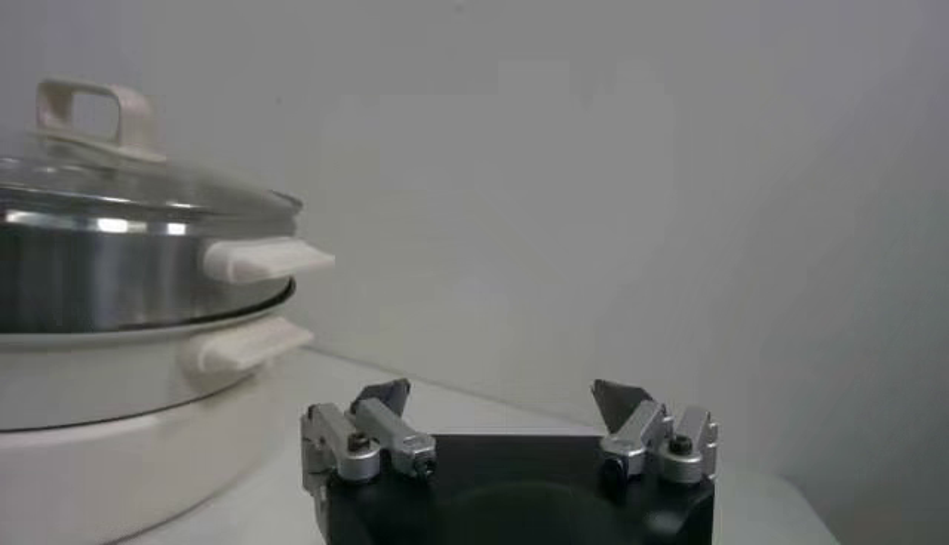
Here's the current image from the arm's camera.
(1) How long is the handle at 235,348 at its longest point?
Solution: 8.9 centimetres
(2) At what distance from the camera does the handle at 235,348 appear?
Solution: 30.8 centimetres
